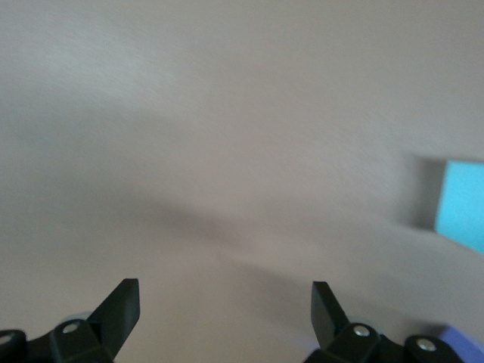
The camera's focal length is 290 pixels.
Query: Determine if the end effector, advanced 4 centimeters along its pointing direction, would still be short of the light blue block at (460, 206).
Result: yes
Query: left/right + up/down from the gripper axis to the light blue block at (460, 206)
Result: 175 millimeters right, then 40 millimeters up
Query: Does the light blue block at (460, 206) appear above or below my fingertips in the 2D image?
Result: above
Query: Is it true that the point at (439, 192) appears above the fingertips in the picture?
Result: yes
